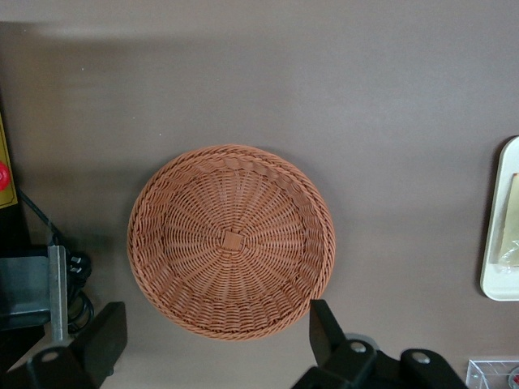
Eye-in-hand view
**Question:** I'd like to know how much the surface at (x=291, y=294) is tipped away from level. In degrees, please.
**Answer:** roughly 52 degrees

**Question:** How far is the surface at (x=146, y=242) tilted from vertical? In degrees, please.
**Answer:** roughly 28 degrees

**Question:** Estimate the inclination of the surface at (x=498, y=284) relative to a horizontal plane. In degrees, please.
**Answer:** roughly 1 degree

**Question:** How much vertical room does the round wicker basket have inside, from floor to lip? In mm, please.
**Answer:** roughly 44 millimeters

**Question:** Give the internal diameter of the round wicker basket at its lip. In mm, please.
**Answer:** roughly 273 millimeters

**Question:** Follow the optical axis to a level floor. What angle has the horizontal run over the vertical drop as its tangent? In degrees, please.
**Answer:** roughly 12 degrees

